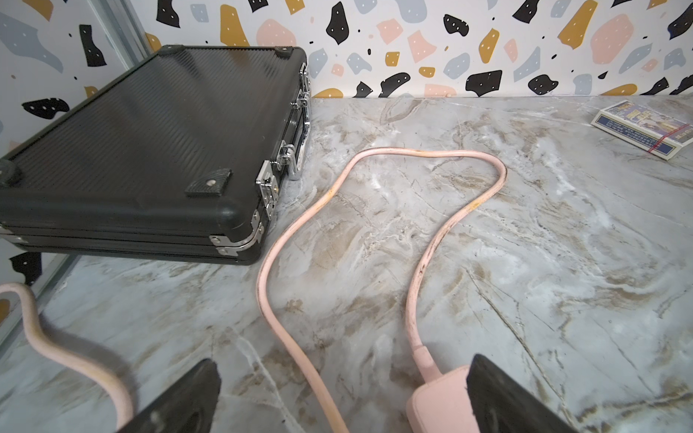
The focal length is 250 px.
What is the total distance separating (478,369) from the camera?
0.083 meters

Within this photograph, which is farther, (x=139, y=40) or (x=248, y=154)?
(x=139, y=40)

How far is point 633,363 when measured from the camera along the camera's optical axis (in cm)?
15.9

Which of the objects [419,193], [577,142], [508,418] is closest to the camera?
[508,418]

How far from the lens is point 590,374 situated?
15.5 cm

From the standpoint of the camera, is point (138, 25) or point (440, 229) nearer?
point (440, 229)

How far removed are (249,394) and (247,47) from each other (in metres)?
0.375

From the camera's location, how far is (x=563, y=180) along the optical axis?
0.898 ft

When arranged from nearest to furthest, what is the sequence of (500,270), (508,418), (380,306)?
(508,418), (380,306), (500,270)

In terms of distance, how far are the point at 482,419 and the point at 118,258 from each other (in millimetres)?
268

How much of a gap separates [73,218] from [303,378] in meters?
0.183

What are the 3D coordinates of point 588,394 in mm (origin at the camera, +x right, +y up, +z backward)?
(146, -100, -148)

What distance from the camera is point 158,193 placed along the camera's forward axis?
0.538ft

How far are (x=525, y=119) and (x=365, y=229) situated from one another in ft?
0.973

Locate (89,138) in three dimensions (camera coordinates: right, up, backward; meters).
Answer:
(-0.211, 0.060, -0.205)

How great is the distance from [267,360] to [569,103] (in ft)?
1.663

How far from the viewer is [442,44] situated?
1.267ft

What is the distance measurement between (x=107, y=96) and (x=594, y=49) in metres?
0.651

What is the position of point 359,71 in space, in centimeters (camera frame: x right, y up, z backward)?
(2.0, 21.5, -40.6)

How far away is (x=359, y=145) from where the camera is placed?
0.311 meters

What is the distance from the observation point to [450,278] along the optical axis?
0.196 meters

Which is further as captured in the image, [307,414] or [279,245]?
[279,245]

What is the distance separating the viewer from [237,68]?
0.301 m
